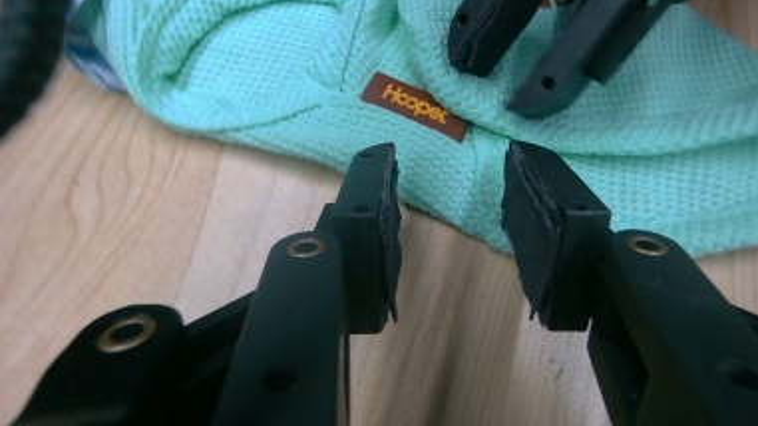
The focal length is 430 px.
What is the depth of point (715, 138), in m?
0.117
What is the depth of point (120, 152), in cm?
12.2
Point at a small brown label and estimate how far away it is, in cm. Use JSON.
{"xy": [388, 92], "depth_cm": 12.2}
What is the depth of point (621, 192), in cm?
11.2
